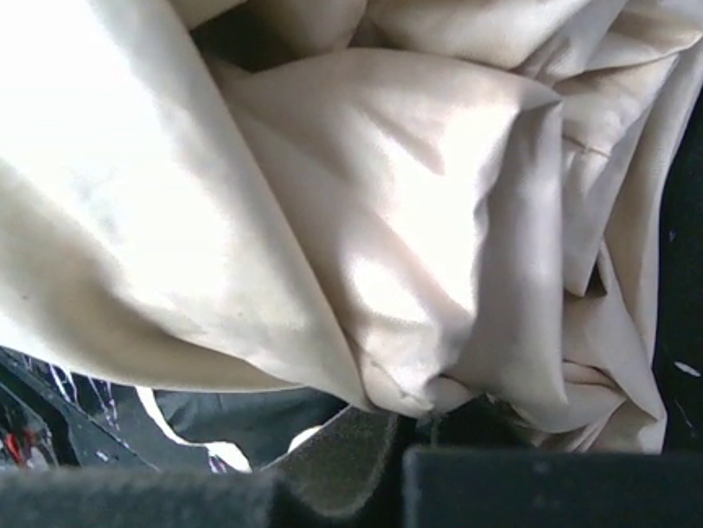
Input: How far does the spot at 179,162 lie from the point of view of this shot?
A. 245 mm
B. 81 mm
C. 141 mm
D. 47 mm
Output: B. 81 mm
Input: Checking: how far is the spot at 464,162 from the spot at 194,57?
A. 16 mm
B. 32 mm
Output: B. 32 mm
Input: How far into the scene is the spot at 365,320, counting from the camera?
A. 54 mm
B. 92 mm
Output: B. 92 mm
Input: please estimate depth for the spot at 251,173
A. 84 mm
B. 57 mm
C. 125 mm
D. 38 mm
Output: A. 84 mm
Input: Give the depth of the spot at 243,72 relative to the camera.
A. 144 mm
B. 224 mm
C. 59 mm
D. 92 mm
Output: D. 92 mm
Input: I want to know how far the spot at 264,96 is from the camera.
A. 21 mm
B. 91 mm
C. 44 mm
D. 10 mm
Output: B. 91 mm
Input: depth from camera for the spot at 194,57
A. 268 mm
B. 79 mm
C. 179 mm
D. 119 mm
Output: B. 79 mm
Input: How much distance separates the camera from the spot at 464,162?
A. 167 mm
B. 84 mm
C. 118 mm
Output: B. 84 mm
